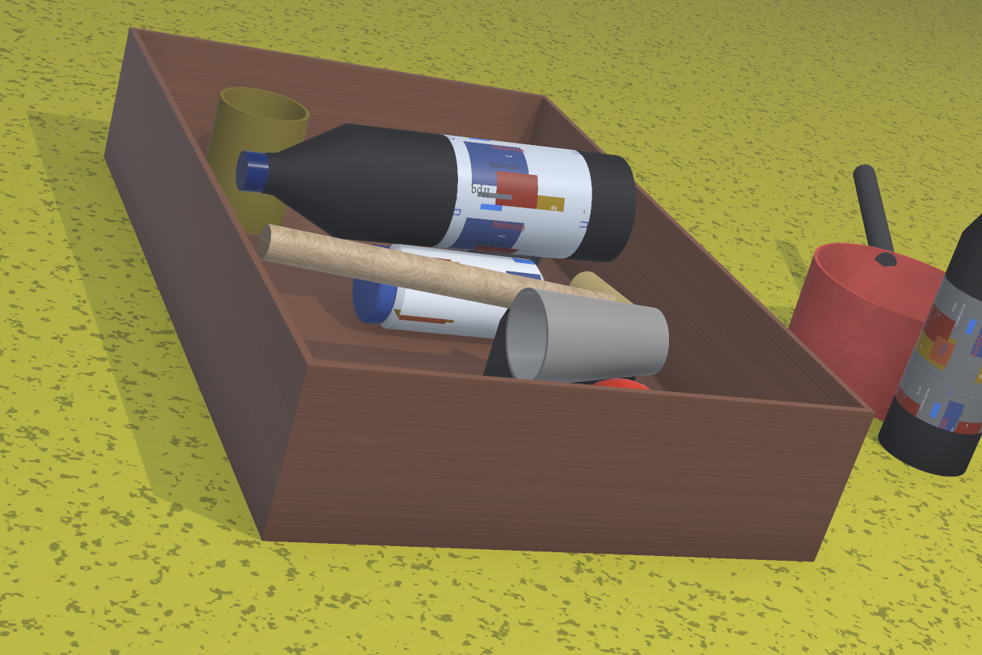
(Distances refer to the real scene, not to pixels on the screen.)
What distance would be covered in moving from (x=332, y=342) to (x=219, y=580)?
346mm

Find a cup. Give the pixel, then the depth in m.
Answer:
(582, 337), 1.163 m

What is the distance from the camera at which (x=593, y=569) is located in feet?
3.62

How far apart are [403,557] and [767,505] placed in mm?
260

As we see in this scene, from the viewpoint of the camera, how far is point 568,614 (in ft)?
3.43

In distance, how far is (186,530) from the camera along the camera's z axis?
1013 millimetres

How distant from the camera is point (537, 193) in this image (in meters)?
1.33

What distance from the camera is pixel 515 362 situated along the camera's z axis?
120.4 centimetres

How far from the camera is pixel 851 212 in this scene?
2012mm

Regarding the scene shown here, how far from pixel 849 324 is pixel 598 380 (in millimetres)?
307

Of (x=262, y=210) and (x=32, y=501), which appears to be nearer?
(x=32, y=501)

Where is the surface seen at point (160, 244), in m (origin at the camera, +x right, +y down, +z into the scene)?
(-0.250, -0.063, 1.307)

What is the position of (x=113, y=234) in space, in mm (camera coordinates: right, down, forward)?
(-300, -74, 1370)

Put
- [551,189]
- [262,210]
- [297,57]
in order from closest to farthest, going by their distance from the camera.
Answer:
[551,189], [262,210], [297,57]

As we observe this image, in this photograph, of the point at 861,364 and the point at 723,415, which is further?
the point at 861,364

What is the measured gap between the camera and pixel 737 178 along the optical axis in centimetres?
200.7

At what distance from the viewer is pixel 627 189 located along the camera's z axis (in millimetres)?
1368

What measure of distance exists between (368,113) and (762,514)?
1.992 ft
